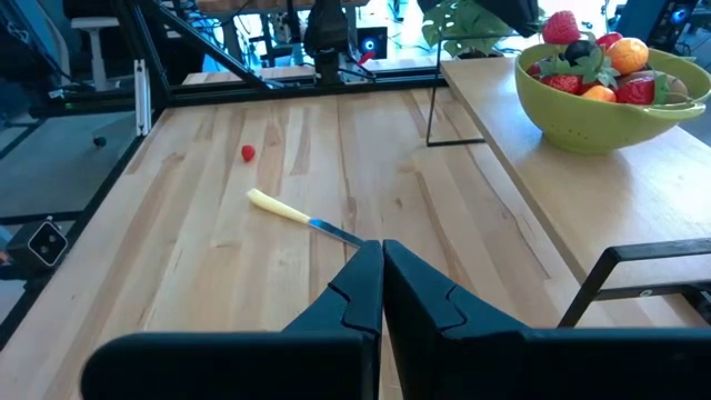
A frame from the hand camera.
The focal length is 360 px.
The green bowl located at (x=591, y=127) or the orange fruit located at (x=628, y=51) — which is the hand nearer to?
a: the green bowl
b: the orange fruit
a
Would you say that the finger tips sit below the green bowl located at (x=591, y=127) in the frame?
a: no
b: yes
b
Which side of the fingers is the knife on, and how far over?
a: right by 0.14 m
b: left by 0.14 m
b
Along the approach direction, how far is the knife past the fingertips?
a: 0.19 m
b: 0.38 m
b
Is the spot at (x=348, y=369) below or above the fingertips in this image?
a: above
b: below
b
